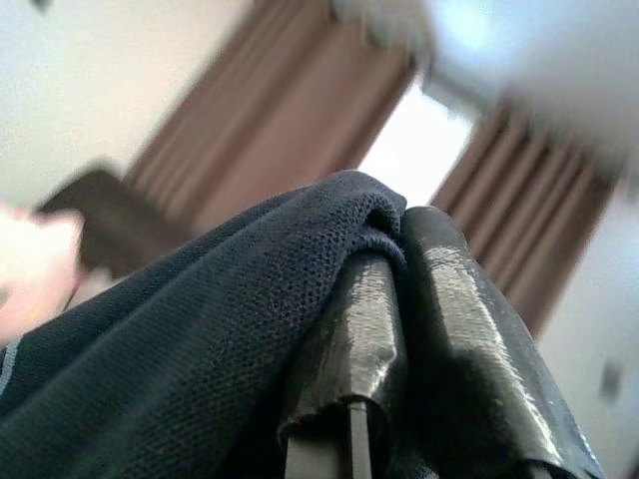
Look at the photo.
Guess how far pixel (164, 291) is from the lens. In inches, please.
3.2 in.
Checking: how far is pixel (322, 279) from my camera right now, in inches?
2.4 in.
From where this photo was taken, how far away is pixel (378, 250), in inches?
2.8 in.
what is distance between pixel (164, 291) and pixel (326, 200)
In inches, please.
1.5 in.
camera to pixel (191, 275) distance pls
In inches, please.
3.1 in.
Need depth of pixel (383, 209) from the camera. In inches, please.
3.1 in.
